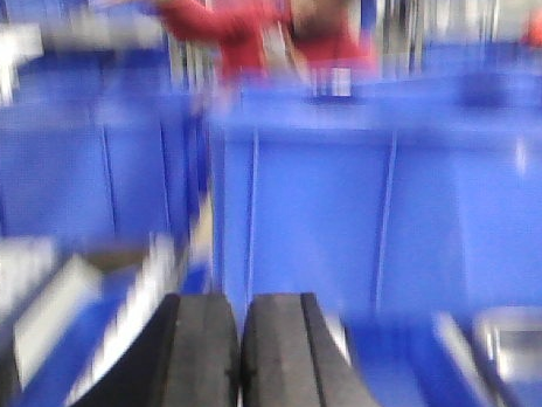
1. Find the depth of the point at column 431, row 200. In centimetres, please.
I'd say 47.2 centimetres.
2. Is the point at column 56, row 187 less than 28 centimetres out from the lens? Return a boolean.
false
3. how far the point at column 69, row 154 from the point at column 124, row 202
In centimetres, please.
Estimated: 8.8 centimetres.
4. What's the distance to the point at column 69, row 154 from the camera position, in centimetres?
68.2 centimetres.
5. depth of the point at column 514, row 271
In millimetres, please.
Depth: 500 millimetres.
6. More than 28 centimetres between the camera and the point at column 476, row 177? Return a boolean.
true
